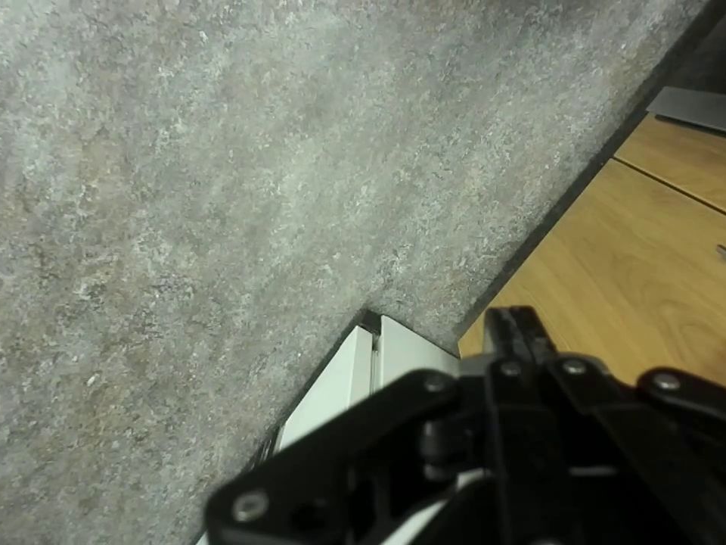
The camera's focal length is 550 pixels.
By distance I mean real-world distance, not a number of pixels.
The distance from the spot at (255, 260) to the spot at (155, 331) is 29 cm.
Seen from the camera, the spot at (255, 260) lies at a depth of 119 cm.
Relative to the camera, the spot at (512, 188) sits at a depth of 110 cm.
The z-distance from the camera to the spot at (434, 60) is 101 cm.
